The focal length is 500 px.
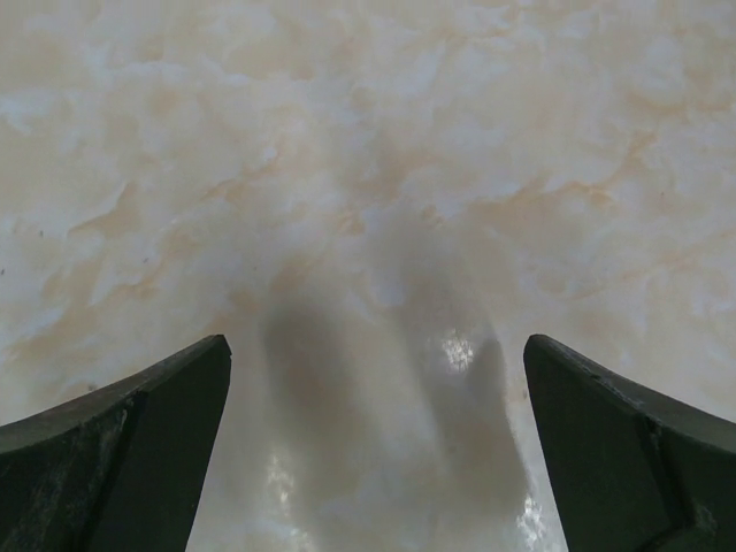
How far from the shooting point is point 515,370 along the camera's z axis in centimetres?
17.3

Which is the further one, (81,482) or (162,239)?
(162,239)

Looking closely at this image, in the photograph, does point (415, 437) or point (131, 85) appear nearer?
point (415, 437)

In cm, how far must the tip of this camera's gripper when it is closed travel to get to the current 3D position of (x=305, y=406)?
3.9

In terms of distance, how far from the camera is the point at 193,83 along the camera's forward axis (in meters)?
0.191

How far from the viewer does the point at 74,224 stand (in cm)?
18.0

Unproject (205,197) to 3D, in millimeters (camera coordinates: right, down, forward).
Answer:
(-59, -29, 183)

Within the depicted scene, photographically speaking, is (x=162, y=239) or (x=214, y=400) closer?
(x=214, y=400)

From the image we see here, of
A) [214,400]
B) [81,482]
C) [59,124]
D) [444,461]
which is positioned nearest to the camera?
[81,482]

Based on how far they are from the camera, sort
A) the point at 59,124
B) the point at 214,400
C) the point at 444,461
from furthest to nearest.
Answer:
1. the point at 59,124
2. the point at 444,461
3. the point at 214,400

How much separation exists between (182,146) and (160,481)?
0.408 feet

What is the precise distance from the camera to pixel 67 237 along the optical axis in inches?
7.07

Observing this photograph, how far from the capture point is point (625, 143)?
0.617ft

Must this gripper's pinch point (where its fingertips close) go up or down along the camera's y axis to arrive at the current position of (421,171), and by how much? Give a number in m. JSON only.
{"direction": "up", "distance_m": 0.060}

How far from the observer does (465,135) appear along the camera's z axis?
7.41 inches

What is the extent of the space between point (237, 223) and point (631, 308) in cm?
14.7

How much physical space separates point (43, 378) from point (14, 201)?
0.212ft

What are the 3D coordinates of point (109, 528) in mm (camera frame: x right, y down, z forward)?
(-44, 43, 86)

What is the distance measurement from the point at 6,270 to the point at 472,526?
0.182 m

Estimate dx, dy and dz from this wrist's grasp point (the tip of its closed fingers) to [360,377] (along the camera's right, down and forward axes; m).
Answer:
(-0.005, 0.014, 0.023)

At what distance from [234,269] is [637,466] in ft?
0.454

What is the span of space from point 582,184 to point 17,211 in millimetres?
207

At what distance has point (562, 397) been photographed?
117 mm

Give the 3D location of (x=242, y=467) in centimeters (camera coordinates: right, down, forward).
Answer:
(-4.2, 6.3, 16.6)

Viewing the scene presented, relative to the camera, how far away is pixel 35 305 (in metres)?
0.175

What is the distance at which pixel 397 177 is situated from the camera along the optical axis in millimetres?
185

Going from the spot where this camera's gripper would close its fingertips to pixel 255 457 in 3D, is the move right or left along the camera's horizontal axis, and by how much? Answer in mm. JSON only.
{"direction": "left", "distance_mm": 40}
